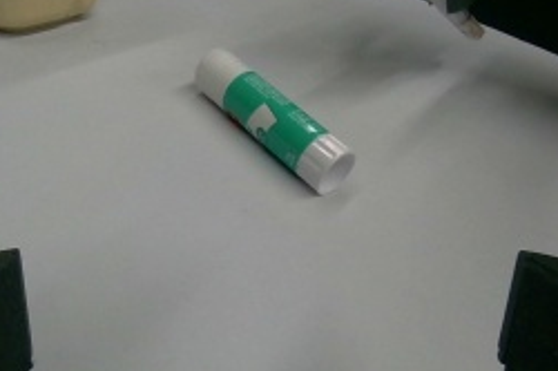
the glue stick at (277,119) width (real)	2.6 cm
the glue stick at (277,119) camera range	23.1 cm
